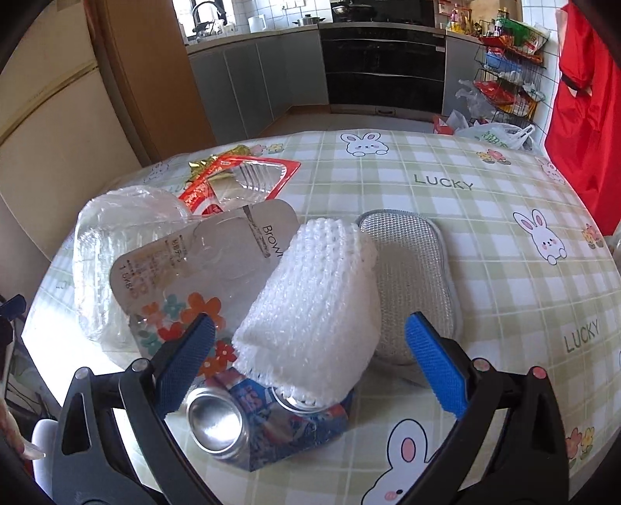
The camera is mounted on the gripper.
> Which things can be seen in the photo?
A gripper, a table with a patterned cloth, bubble wrap, plastic packaging, a red wrapper, a grey pad, grey cabinets, a black oven, a wire rack and red fabric.
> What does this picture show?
A two-fingered gripper with blue pads is held over a cluttered table with a checked, rabbit-patterned cloth, with a kitchen behind it.
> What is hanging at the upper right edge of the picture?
It is a piece of bright red fabric that looks like a garment.
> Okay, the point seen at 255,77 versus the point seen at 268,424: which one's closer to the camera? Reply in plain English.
Comparing how far the point seen at 255,77 and the point seen at 268,424 are from the camera, the nearer is the point seen at 268,424.
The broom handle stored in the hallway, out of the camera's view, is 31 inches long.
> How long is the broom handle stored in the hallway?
31 inches
